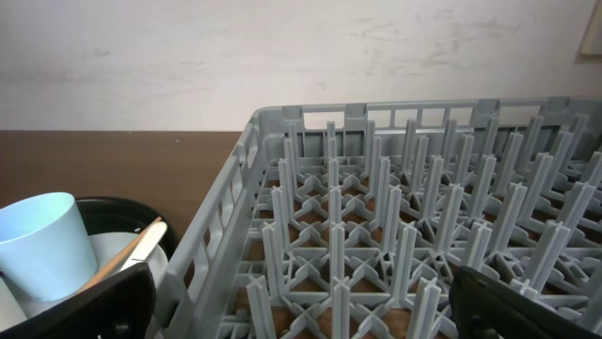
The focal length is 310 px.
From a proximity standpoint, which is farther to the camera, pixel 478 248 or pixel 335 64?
pixel 335 64

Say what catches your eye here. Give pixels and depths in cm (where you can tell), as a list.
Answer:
- light-blue cup (42, 246): 25.9 cm
- rack (404, 217)

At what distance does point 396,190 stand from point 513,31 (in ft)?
1.410

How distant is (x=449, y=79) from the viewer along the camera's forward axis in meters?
0.550

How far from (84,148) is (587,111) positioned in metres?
0.873

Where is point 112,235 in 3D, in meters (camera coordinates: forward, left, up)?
(0.371, 0.228, -0.083)

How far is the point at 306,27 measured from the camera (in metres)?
0.545

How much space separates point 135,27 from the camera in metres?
0.589

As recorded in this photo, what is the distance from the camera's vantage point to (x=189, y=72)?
24.32 inches

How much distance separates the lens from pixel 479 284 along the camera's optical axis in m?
0.080

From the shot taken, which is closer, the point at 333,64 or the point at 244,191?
the point at 244,191

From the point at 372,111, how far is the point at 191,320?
1.328 feet

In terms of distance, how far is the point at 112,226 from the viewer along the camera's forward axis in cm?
39.3

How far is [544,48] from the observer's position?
50.4 centimetres

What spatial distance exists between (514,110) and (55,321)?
672 millimetres

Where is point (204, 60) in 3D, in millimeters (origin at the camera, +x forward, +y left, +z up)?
(602, 185, 213)

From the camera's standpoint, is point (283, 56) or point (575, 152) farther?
point (283, 56)

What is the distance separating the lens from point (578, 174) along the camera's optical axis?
0.389 meters
